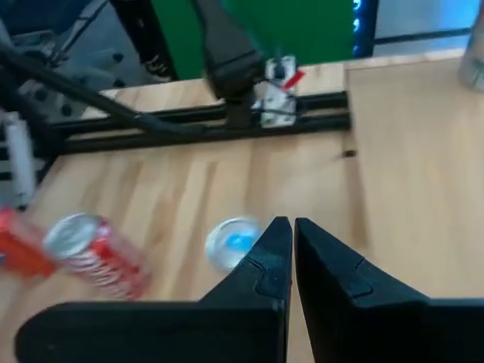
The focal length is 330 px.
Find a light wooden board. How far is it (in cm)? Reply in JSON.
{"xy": [476, 157], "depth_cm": 27.4}
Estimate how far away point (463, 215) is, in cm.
24.4
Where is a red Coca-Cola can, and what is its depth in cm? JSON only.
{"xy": [85, 243], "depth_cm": 32.3}
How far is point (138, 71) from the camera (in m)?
2.298
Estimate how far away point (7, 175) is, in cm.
59.8
